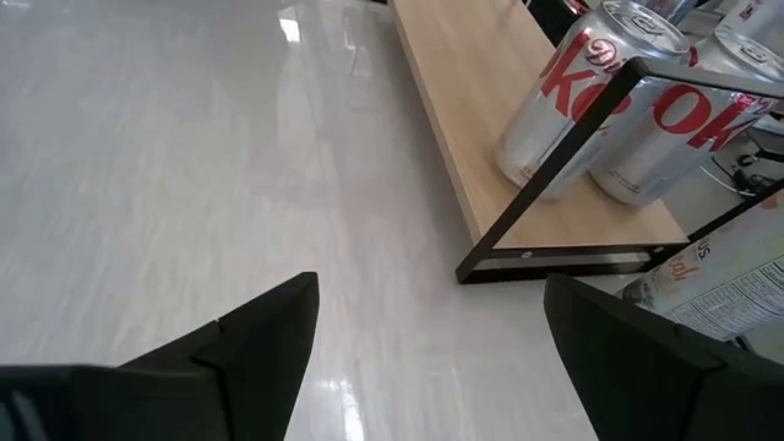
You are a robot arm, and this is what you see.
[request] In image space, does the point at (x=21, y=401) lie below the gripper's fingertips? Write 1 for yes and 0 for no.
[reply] 1
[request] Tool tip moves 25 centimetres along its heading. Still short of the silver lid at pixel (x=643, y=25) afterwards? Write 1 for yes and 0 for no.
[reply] 0
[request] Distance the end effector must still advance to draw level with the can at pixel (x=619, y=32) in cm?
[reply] 14.3 centimetres
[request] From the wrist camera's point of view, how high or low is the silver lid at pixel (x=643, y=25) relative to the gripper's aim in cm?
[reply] 8.2 centimetres up
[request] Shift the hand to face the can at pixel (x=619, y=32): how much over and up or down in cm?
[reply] 11.2 centimetres to the right; 7.8 centimetres up
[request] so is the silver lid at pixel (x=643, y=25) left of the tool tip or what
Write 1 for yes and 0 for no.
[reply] 0
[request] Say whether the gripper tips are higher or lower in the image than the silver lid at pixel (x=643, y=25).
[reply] lower
